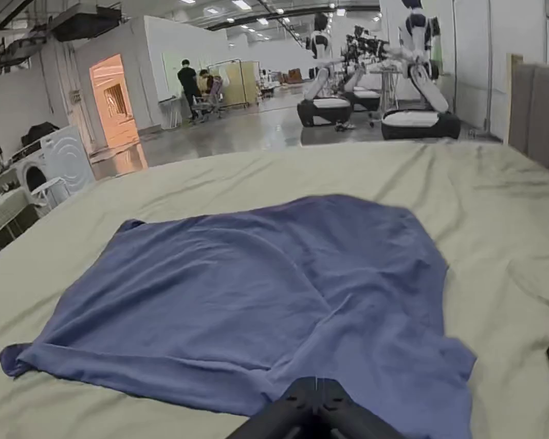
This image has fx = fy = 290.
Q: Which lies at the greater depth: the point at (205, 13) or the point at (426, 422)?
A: point at (205, 13)
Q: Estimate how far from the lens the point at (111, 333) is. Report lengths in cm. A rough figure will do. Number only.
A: 36
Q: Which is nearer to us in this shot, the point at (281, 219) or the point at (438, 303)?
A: point at (438, 303)
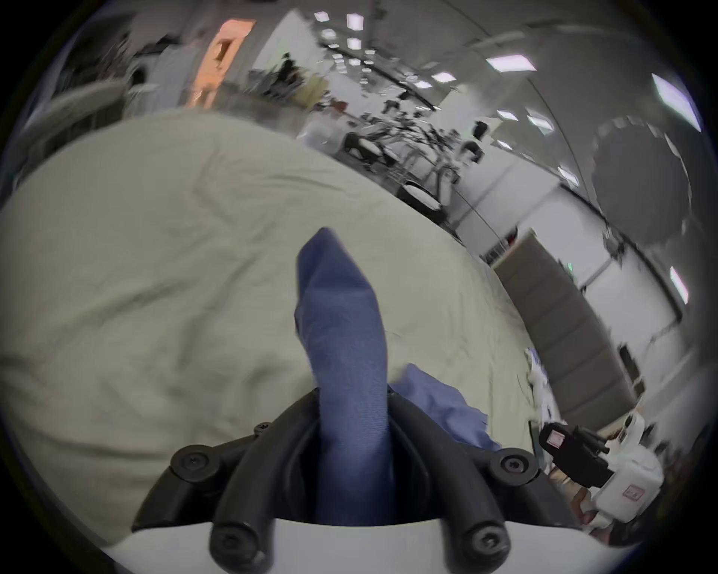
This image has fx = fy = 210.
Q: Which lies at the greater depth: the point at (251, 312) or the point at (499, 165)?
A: point at (499, 165)
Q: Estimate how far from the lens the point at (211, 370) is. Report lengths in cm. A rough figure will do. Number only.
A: 16
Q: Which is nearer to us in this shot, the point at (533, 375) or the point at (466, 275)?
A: point at (533, 375)
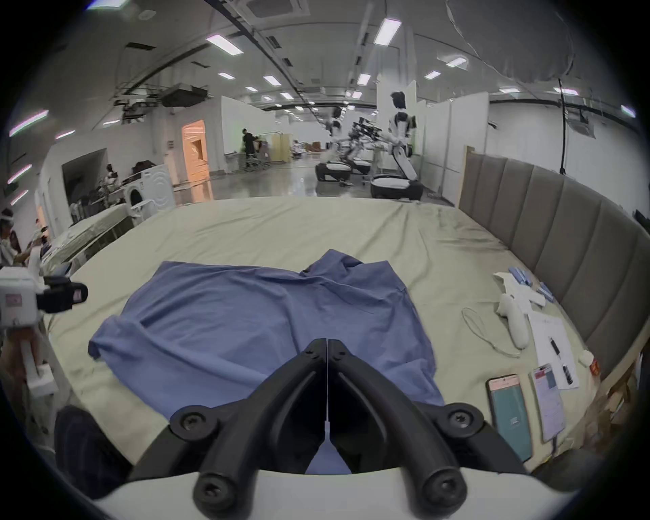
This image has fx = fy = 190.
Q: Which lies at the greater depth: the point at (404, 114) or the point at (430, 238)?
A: point at (404, 114)
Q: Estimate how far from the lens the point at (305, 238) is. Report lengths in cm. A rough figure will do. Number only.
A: 58
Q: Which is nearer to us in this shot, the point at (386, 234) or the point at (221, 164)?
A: point at (386, 234)
